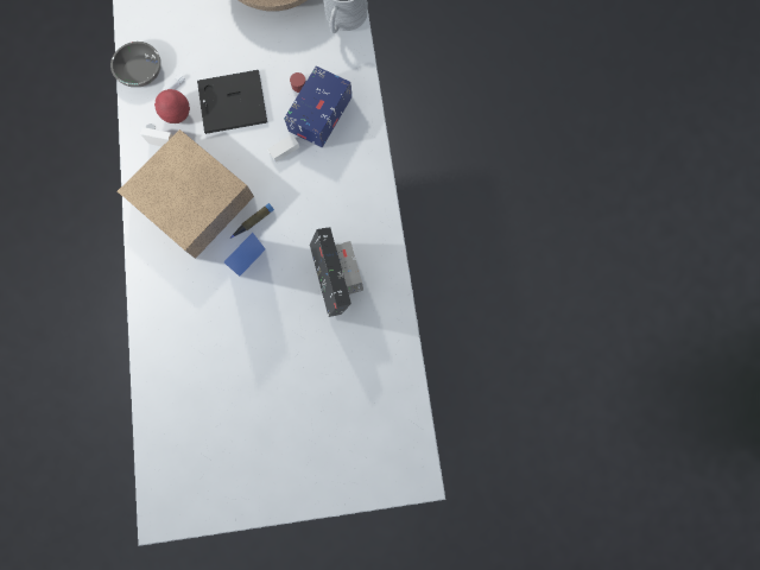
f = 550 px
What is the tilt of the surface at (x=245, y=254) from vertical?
about 0 degrees
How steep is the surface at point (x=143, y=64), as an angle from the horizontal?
about 0 degrees
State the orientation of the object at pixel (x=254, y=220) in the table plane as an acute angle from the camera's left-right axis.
about 40 degrees
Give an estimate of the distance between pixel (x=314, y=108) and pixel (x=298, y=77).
about 0.10 meters
